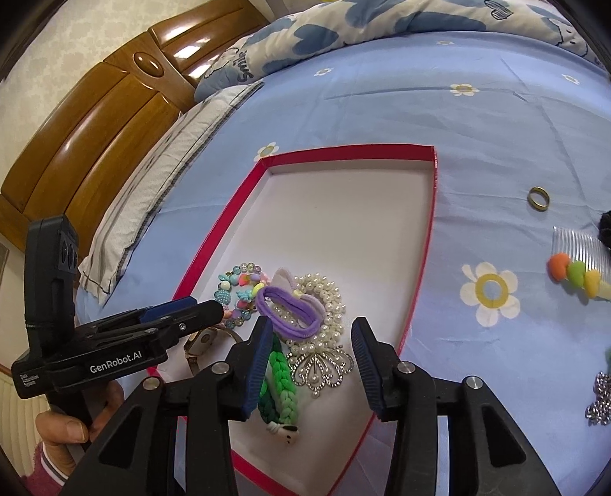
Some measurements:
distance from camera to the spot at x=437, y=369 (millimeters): 116
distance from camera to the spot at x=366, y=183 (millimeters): 225
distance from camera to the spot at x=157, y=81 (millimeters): 694
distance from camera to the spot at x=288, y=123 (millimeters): 375
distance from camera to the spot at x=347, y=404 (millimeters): 127
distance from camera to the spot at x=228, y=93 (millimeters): 594
